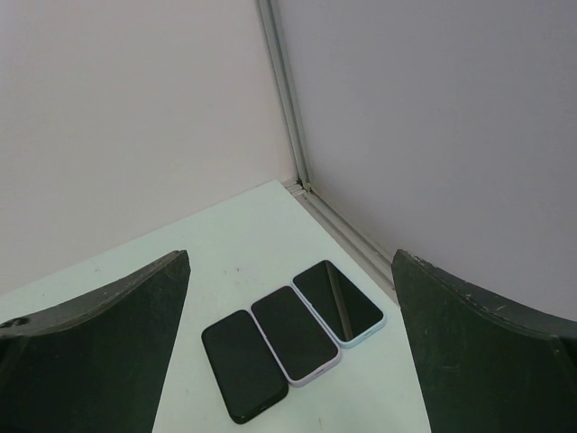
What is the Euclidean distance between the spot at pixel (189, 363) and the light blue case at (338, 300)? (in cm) 22
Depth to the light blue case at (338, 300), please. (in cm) 49
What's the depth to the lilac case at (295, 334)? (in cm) 47
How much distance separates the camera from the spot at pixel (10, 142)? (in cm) 58
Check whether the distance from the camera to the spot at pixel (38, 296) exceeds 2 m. no
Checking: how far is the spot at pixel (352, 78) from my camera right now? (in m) 0.50
